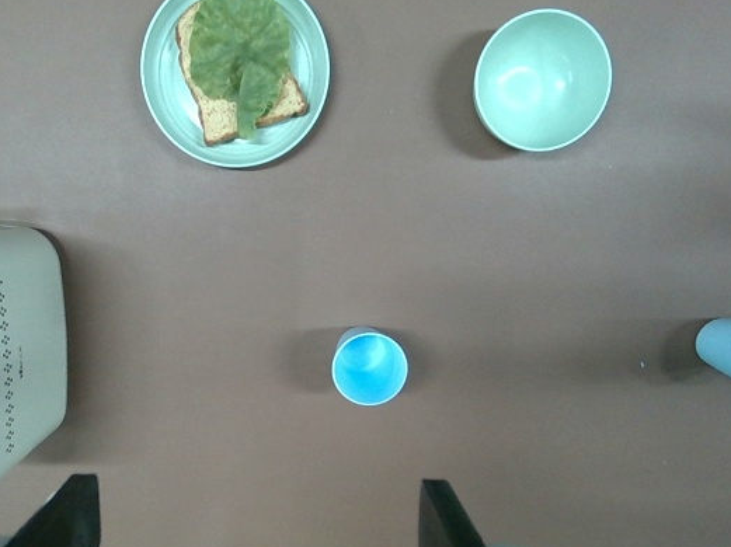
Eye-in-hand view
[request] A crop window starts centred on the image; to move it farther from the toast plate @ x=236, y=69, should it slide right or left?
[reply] right
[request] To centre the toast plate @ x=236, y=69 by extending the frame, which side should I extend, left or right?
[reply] left
